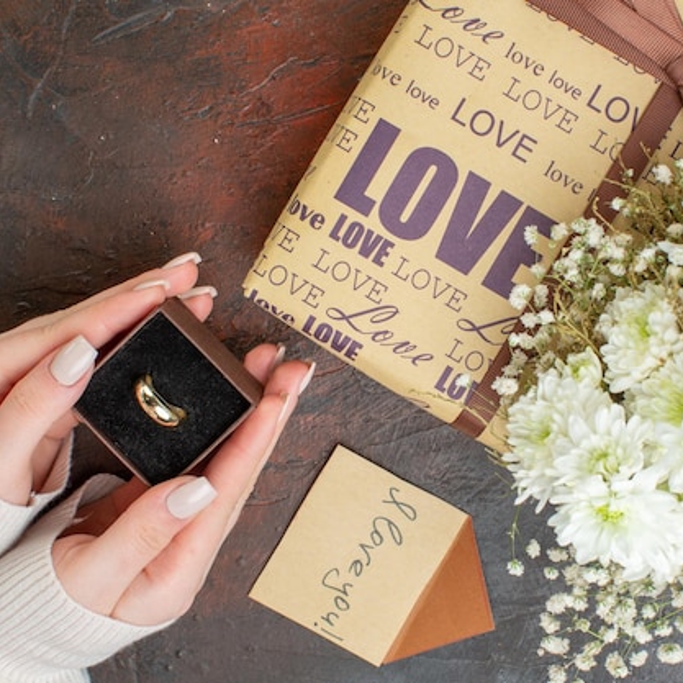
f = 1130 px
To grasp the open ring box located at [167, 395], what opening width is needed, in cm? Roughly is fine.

6 cm

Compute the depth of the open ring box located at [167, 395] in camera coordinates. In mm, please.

492 mm

